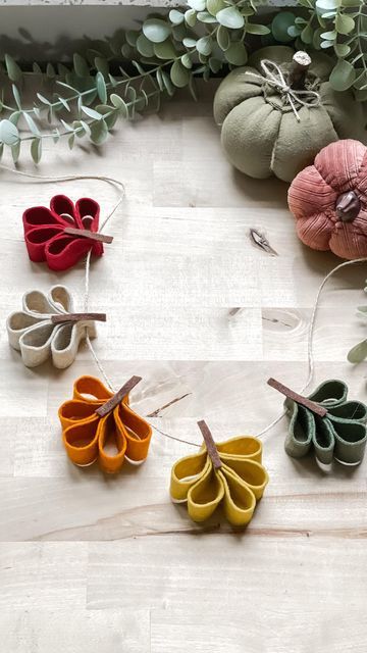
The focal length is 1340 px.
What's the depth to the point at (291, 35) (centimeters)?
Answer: Maybe 111.0 cm.
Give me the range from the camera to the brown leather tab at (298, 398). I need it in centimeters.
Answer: Roughly 102.1 cm.
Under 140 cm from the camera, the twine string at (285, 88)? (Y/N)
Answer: Y
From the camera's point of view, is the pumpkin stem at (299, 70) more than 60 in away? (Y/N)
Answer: N
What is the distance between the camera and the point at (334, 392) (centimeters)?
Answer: 103.6 cm.
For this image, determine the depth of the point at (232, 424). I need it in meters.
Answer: It's roughly 1.043 m from the lens.
